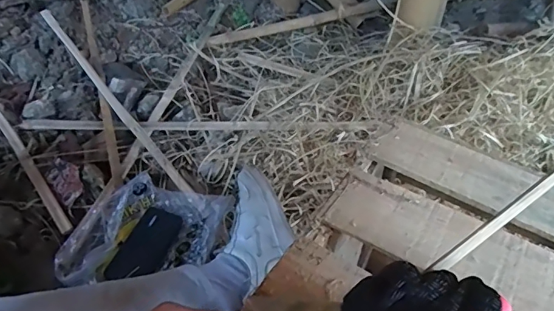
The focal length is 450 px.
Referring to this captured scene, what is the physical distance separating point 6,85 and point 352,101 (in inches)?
34.42

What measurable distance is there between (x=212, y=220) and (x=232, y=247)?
0.114 meters

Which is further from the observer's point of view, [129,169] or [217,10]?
[217,10]

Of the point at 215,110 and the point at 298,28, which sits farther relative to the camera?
the point at 298,28

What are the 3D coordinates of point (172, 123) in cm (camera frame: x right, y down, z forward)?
(-24.4, -7.5, 104.6)

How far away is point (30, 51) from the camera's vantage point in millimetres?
1229

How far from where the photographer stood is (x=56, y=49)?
49.19 inches

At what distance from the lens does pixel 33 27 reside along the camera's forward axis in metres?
1.310

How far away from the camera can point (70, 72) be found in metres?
1.195

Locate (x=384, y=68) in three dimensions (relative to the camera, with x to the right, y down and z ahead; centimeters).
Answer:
(25.3, -20.3, 104.9)

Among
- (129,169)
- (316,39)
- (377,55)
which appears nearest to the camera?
(129,169)

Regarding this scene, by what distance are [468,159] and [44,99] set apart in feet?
3.383

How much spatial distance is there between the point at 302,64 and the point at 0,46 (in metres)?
0.831

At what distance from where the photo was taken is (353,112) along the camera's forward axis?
104.1 cm

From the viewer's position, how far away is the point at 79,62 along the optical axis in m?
1.208

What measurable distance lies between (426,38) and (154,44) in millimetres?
763

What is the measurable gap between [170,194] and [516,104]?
0.732 meters

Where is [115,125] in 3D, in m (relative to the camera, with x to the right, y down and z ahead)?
(-0.380, -0.071, 1.047)

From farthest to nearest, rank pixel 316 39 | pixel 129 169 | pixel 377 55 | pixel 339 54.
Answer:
pixel 316 39 → pixel 339 54 → pixel 377 55 → pixel 129 169

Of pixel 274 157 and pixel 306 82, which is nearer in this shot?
pixel 274 157

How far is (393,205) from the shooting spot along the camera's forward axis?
451 mm

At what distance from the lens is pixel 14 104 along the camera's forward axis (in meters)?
1.121

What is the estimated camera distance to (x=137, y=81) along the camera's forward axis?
1.169 meters
